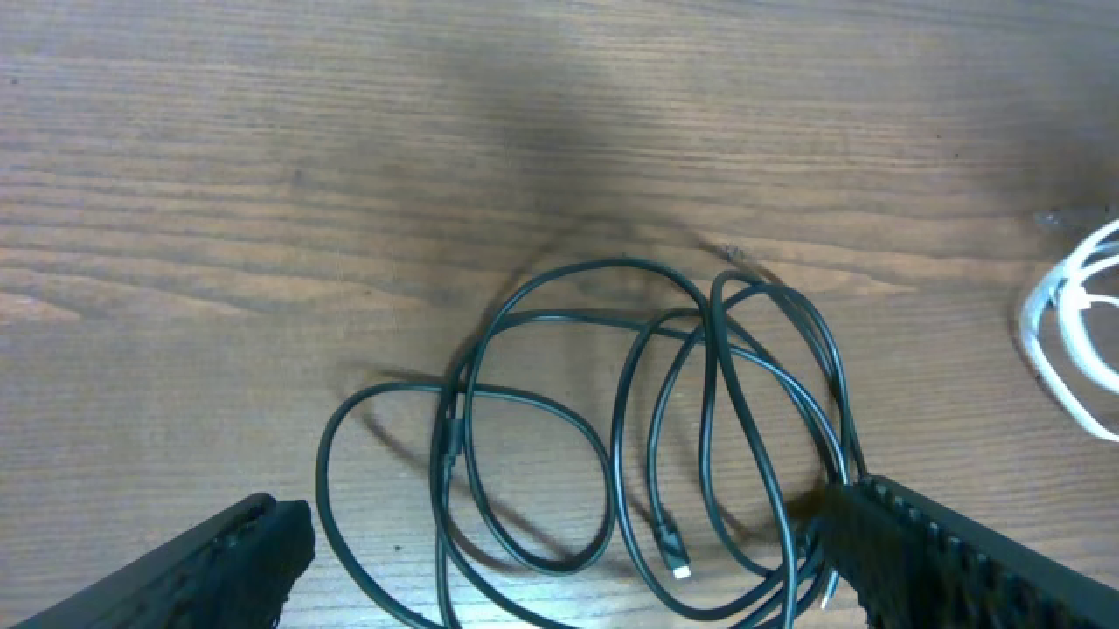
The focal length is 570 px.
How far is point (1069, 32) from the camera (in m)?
0.410
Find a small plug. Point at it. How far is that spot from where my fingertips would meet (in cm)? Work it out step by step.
Where the fingertips would meet: at (558, 516), depth ≈ 9.5 cm
Small plug: at (670, 542), depth ≈ 27.9 cm
Ahead = object depth − fingertip depth = 27.9 − 9.5 = 18.4 cm
Right of the fingertips ≈ 5.3 cm
Down from the fingertips ≈ 7.8 cm
Distance = √(ahead² + right² + down²) = √(18.4² + 5.3² + 7.8²) = 20.7 cm
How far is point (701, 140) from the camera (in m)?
0.340
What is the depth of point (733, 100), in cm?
35.0
